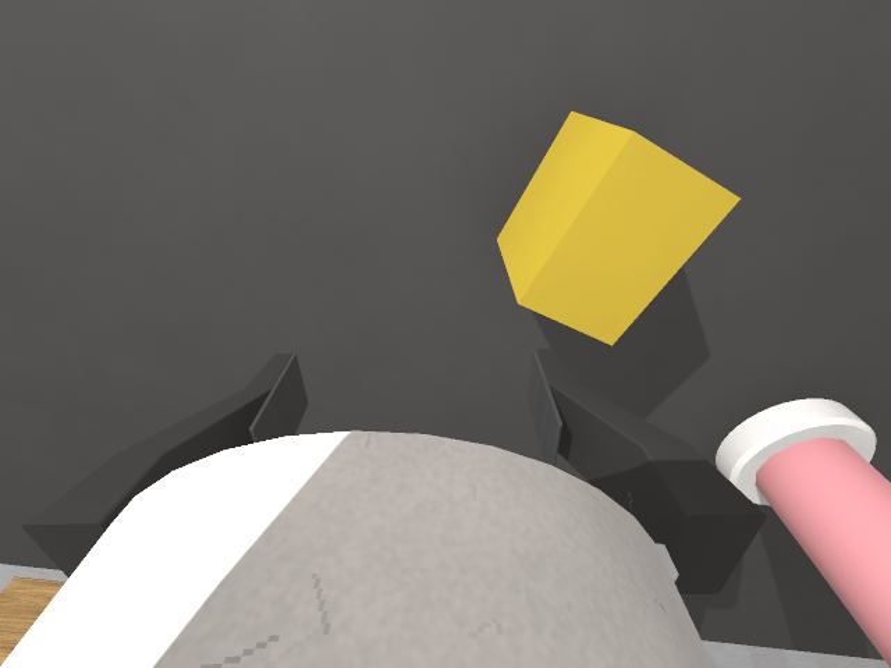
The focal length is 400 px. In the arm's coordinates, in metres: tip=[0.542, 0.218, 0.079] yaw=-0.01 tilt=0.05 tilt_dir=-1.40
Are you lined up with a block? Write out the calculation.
Block: pixel (606, 227)
Going straight down, the gripper lands at: (425, 250)
Gap right in the image ≈ 0.062 m
Gap up in the image ≈ 0.033 m
Image right, in the arm's axes = (cos(yaw), sin(yaw)) = (cos(-0.01), sin(-0.01)) = (1.000, -0.010)
Image up, in the arm's axes = (-sin(yaw), cos(yaw)) = (0.010, 1.000)
Move = gap right × image right + gap up × image up = 0.062 × (1.000, -0.010) + 0.033 × (0.010, 1.000) = (0.062, 0.032) m
Target = tip + move = (0.542, 0.218) + (0.062, 0.032) = (0.604, 0.250) m
Distance to move = √(0.062² + 0.032²) = 0.070 m
Lined up (within 0.02 m)? 0.070 ≥ 0.02, so no
